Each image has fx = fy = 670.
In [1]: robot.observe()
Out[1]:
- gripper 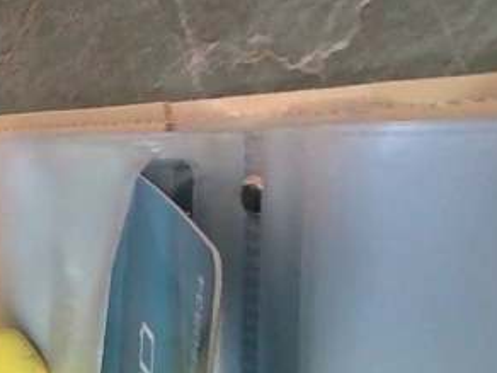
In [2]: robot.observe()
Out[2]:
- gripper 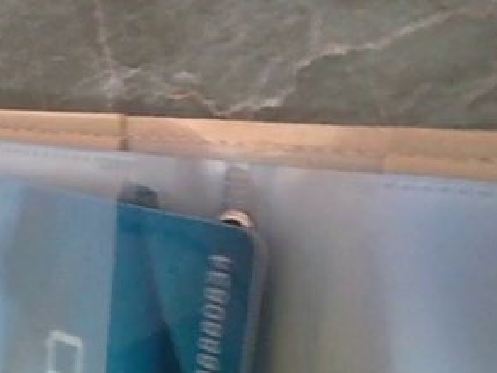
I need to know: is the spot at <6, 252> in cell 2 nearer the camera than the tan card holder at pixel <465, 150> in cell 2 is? No
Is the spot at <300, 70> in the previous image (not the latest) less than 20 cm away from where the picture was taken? Yes
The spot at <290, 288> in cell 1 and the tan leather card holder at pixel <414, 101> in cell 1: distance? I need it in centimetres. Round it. Somewhere around 3 cm.
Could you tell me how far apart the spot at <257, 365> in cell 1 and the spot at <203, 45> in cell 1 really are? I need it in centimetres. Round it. Roughly 6 cm.
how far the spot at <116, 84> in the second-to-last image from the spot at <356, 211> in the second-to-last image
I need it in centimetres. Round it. About 6 cm apart.
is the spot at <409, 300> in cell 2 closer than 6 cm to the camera No
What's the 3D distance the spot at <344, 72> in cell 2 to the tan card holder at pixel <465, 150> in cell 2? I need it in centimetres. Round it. Straight line: 2 cm.
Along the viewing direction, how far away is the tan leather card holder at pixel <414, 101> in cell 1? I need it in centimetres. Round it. 9 cm, roughly.
